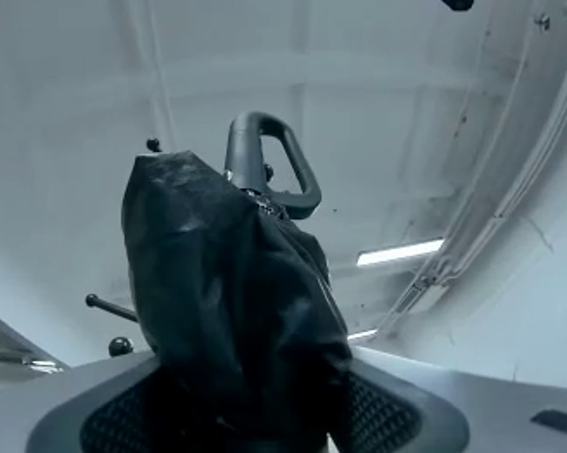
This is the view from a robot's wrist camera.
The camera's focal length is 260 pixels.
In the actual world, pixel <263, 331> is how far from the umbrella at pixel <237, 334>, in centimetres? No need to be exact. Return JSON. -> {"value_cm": 1}
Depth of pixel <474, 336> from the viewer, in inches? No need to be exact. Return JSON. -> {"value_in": 159}
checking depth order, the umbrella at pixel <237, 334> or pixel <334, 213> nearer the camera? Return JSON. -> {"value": "umbrella at pixel <237, 334>"}
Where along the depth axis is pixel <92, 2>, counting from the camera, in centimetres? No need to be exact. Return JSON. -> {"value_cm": 143}
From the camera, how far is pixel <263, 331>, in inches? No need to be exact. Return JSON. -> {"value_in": 4}
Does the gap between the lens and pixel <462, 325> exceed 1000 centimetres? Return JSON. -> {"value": false}
